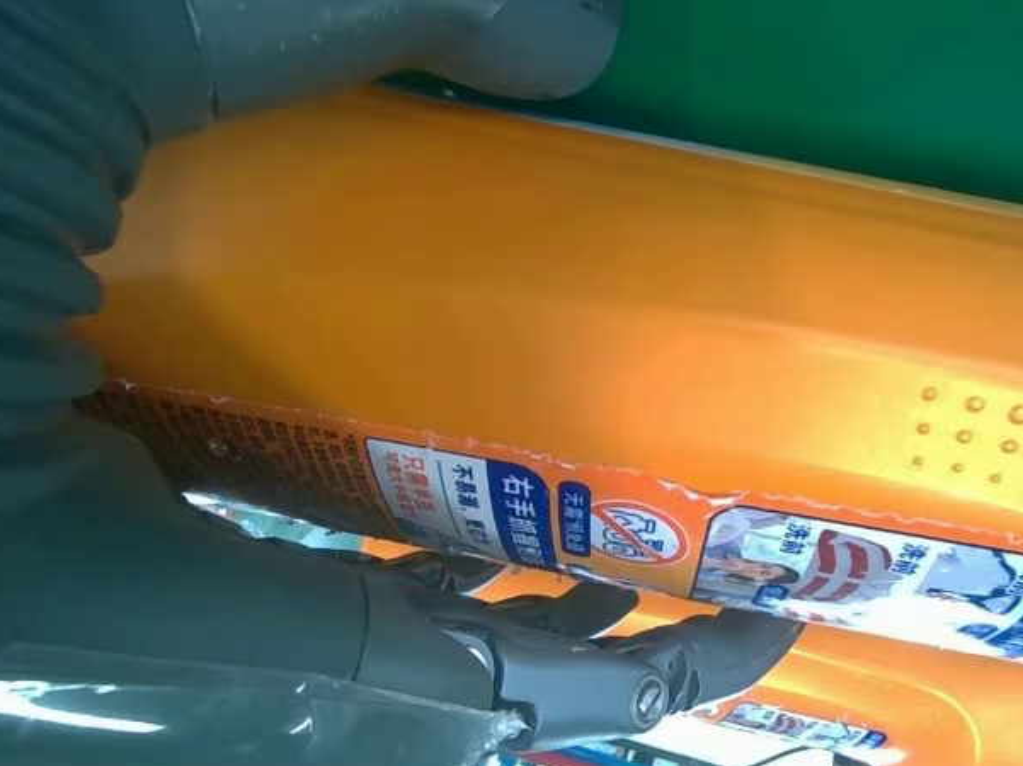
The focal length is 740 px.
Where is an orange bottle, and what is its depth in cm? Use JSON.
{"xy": [911, 416], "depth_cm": 10.4}
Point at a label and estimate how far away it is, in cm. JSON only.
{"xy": [986, 591], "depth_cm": 11.5}
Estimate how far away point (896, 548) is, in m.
0.112
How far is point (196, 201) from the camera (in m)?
0.117
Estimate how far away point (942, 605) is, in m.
0.121
